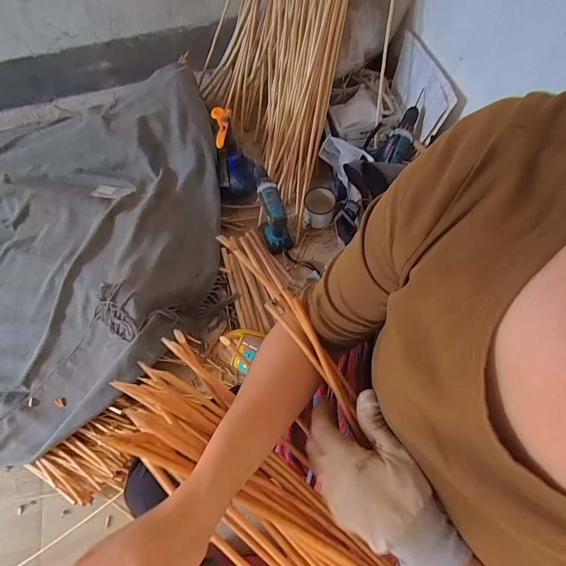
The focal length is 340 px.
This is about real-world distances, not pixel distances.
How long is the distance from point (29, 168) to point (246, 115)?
69.0 centimetres

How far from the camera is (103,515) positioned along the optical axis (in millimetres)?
815

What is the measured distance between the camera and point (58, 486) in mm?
797

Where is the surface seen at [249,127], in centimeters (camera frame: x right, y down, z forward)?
(-12.6, -57.7, 126.2)

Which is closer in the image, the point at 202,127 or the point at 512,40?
the point at 512,40

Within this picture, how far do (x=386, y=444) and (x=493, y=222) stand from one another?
22.1 cm

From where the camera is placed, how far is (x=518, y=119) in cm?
19.1

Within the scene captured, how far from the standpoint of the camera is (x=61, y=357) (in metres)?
0.848

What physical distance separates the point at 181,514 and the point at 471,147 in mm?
316

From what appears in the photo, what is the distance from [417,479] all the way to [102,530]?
0.852m

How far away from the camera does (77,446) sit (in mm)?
803

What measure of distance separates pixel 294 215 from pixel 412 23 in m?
0.625

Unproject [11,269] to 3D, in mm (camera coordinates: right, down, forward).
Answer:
(-722, -35, 906)

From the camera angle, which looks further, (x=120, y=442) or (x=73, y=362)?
(x=73, y=362)

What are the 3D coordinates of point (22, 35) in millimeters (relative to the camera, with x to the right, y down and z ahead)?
(-789, -749, 1031)

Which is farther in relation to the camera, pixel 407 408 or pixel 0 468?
pixel 0 468

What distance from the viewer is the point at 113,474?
0.779 m

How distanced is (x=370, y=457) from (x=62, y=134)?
1132 millimetres

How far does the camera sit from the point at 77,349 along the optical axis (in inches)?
33.25

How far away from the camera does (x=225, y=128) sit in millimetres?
893

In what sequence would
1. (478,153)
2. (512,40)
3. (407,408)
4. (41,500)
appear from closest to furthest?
1. (478,153)
2. (407,408)
3. (512,40)
4. (41,500)

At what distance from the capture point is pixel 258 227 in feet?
3.385

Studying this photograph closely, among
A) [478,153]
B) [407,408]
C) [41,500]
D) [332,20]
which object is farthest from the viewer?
[332,20]
